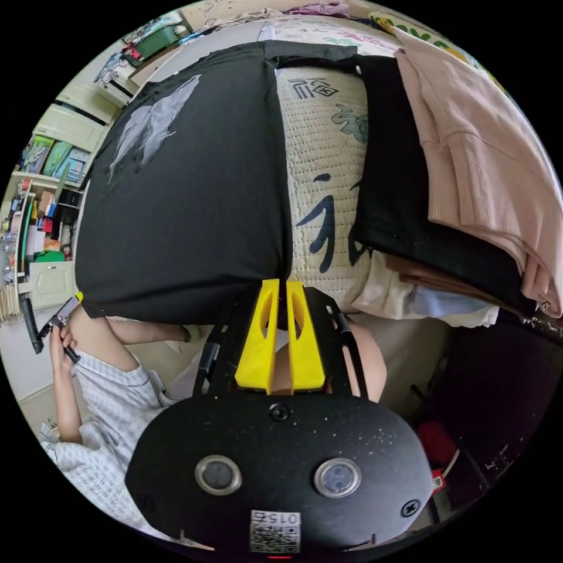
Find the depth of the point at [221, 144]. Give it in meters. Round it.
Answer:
The point at [221, 144] sits about 0.15 m away.
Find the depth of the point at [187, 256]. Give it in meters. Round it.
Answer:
The point at [187, 256] sits about 0.16 m away.
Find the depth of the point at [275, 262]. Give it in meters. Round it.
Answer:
The point at [275, 262] sits about 0.16 m away.
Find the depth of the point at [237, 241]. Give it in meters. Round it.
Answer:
The point at [237, 241] sits about 0.16 m away.
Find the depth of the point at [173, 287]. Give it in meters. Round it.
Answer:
The point at [173, 287] sits about 0.17 m away.
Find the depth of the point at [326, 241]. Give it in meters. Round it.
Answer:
The point at [326, 241] sits about 0.16 m away.
